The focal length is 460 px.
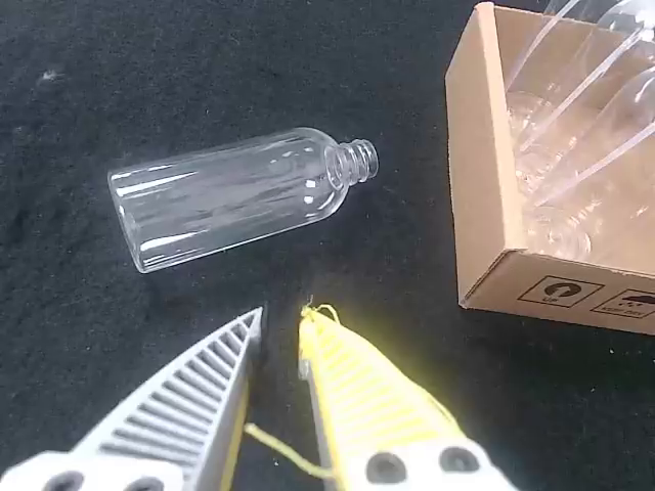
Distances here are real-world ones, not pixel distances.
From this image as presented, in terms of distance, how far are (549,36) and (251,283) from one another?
0.672 ft

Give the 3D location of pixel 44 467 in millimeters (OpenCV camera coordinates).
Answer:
(-42, 35, 71)

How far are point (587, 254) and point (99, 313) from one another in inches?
8.90

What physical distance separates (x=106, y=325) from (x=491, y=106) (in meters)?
0.189

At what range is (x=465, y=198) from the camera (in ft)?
0.733

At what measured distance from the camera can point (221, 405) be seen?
0.307 ft

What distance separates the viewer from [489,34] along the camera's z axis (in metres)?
0.229

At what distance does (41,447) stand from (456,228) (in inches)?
7.65

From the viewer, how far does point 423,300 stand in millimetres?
210

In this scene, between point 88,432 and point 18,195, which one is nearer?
point 88,432

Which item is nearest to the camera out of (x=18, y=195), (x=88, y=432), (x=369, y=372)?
(x=369, y=372)

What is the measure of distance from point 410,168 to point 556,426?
0.136 meters

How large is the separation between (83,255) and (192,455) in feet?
0.496

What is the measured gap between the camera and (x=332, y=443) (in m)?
0.090

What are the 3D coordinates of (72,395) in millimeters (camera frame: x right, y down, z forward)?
(-92, 59, 176)

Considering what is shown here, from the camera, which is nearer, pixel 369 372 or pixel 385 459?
pixel 385 459

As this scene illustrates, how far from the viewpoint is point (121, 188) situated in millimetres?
178

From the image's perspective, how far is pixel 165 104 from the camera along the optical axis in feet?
0.834

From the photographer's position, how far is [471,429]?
7.24 inches

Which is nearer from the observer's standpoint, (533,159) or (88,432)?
(88,432)

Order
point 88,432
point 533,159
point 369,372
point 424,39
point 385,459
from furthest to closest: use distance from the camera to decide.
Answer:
point 424,39
point 533,159
point 88,432
point 369,372
point 385,459

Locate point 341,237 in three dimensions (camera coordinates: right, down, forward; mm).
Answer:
(12, -1, 222)

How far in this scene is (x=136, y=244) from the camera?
0.576ft
